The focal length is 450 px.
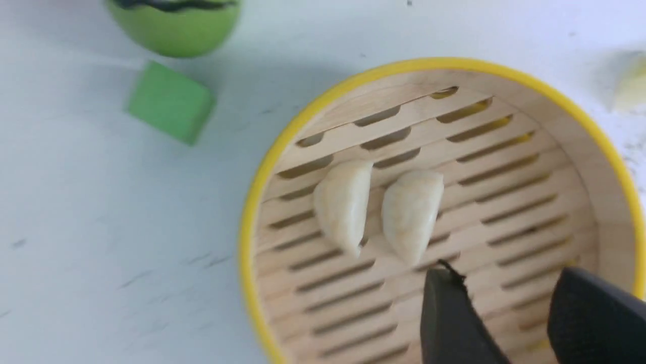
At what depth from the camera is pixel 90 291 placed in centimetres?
28.5

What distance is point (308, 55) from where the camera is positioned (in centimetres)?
29.2

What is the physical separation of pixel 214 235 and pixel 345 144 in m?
0.104

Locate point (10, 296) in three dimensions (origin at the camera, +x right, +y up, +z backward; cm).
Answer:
(-19.5, -6.7, -28.3)

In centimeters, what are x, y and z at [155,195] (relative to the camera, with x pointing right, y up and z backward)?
(-10.7, -0.5, -28.8)

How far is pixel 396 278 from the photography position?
0.878 ft

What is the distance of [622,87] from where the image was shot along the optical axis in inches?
12.13

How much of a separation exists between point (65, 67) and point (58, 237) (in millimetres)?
105

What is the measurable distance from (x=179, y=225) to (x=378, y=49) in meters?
0.170

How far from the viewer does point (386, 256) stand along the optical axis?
0.267m

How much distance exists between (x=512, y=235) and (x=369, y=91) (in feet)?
0.399

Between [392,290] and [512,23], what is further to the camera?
[512,23]

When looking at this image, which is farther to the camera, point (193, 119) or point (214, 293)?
point (214, 293)

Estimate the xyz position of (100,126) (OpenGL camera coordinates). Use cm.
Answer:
(-14.0, 3.8, -28.5)

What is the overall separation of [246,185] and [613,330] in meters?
0.230

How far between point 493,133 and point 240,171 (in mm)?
155

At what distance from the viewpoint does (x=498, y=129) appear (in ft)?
0.868

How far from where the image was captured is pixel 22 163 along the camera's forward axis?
0.283 metres

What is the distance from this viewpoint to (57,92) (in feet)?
0.930

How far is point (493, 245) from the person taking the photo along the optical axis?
26.9cm

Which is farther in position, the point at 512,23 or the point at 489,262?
the point at 512,23
